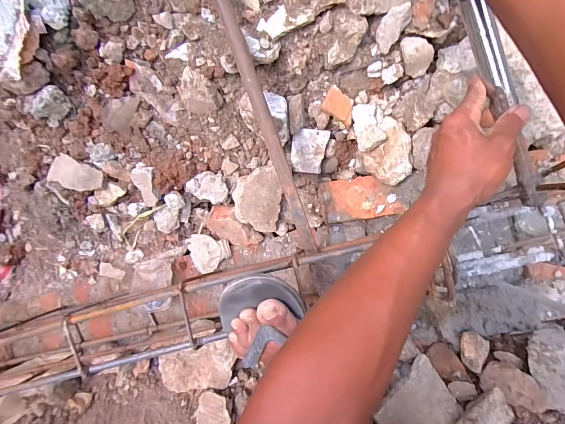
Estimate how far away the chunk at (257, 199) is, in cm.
57.8
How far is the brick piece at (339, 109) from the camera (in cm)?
56.2
